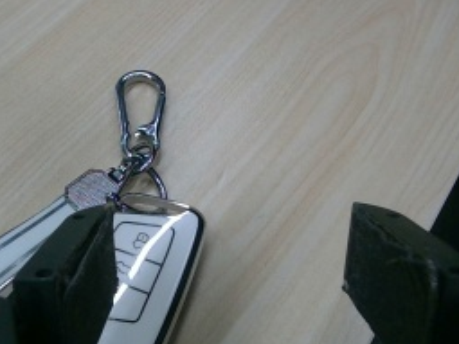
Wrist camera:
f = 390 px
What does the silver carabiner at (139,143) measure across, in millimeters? 17 mm.
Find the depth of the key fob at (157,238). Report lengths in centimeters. 13.7 cm.
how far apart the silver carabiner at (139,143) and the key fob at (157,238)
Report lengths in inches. 1.9 in.
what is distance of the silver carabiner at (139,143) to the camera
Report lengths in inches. 6.5 in.
